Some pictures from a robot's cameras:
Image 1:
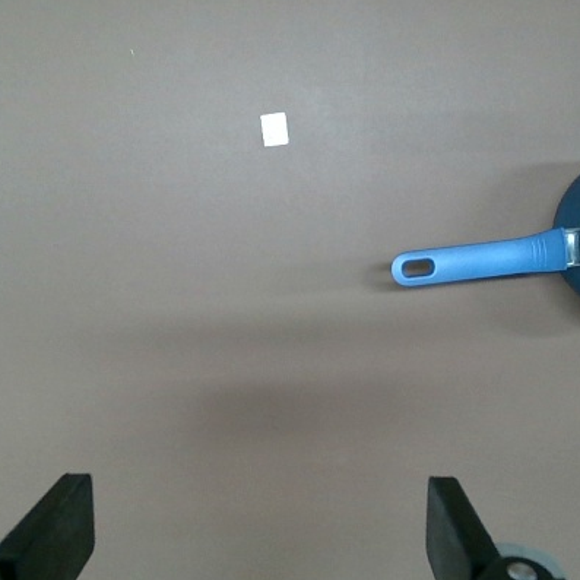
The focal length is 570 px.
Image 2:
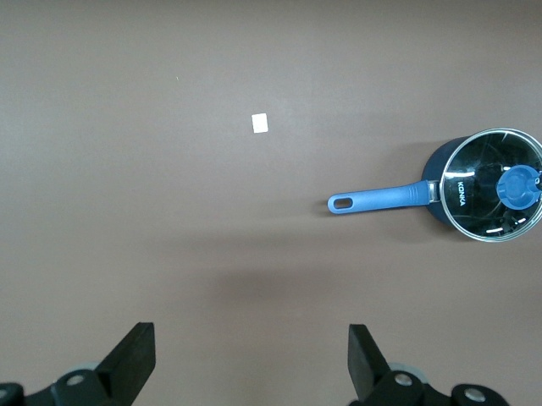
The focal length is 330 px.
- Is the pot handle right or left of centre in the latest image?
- right
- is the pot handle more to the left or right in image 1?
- right
